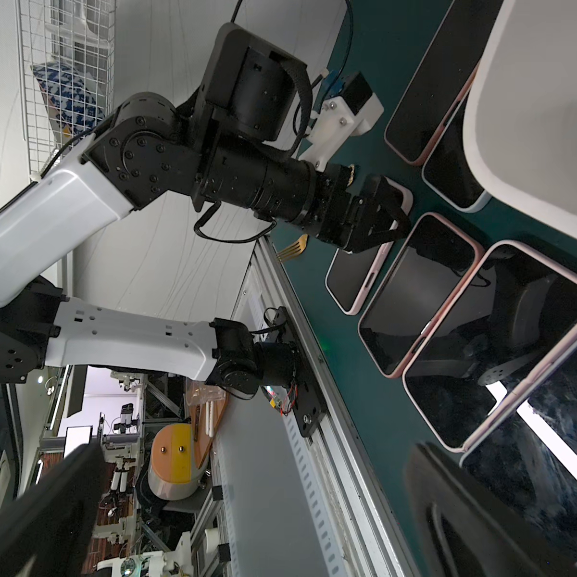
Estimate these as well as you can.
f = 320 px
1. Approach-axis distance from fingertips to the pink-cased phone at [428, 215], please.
0.244 m ahead.
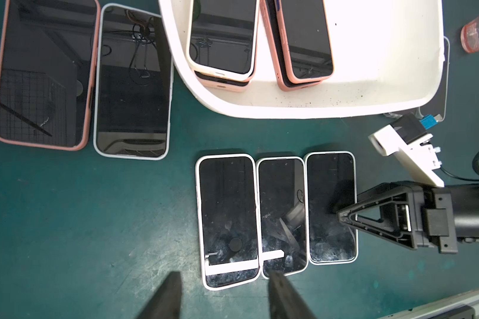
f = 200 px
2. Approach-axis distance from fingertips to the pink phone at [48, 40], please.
0.166 m ahead.
